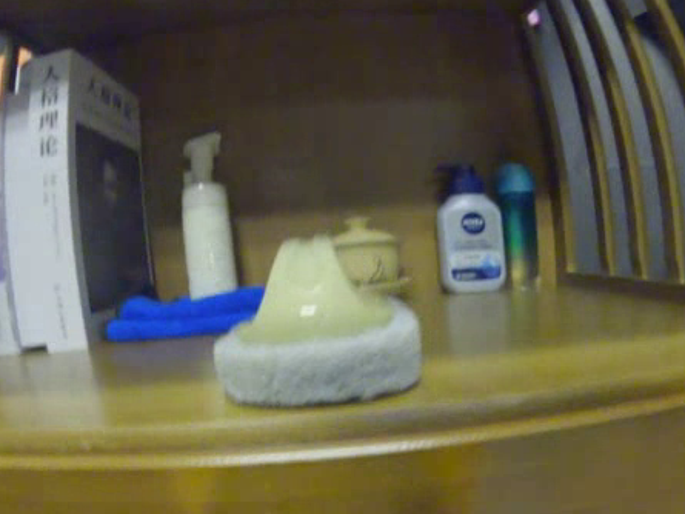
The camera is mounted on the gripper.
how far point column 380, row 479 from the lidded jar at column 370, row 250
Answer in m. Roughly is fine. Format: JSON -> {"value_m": 0.30}
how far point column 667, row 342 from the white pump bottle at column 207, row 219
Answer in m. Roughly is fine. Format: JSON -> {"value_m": 0.38}
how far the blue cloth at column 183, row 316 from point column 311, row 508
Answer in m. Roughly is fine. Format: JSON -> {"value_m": 0.24}
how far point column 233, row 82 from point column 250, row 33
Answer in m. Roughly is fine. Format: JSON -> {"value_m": 0.08}
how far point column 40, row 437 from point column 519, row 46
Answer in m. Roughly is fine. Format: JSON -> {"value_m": 0.59}
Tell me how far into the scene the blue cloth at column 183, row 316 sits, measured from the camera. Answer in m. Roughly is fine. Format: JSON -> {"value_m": 0.34}
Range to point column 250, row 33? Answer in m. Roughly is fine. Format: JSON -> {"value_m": 0.50}
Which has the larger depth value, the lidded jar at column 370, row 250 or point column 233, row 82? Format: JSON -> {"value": "point column 233, row 82"}
